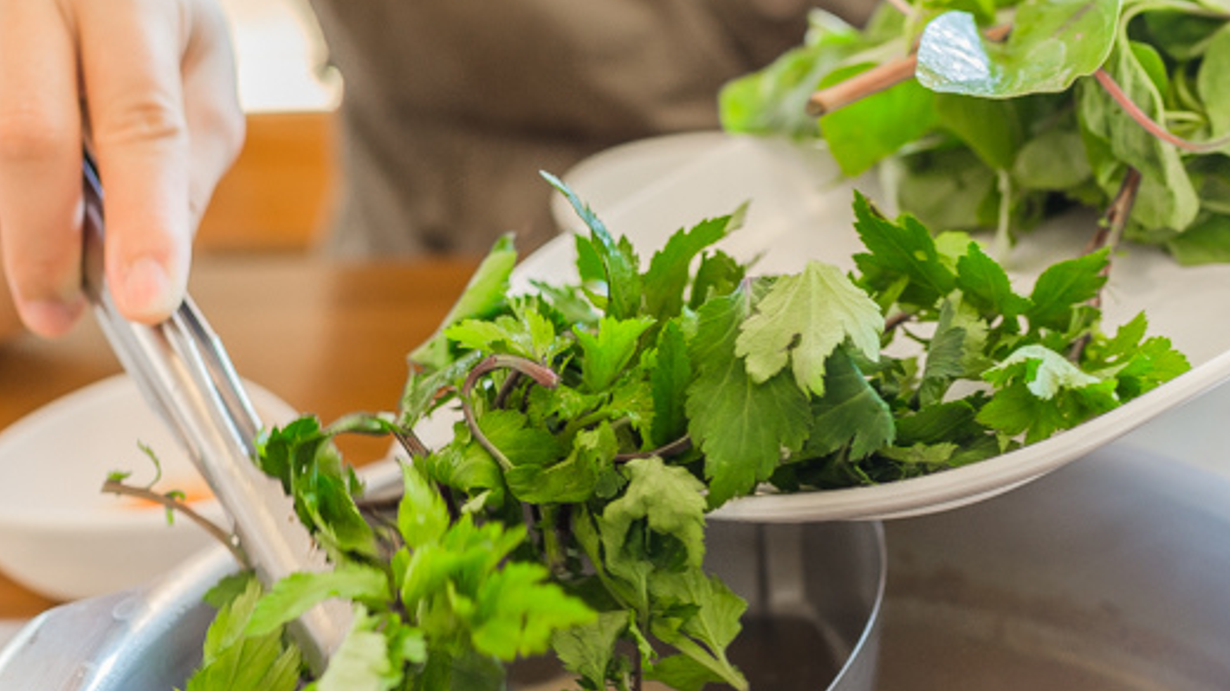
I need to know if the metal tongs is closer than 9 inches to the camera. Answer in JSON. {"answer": false}
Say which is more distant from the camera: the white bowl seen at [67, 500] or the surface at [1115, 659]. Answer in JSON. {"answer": "white bowl seen at [67, 500]"}
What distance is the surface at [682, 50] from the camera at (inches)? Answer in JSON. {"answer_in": 34.6}
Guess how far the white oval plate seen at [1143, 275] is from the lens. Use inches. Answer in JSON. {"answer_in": 21.9}
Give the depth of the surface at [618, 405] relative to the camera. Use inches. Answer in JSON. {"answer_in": 17.4}
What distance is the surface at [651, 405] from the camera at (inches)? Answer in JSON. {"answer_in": 17.4}
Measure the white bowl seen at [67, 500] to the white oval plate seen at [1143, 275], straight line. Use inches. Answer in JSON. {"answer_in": 13.2}
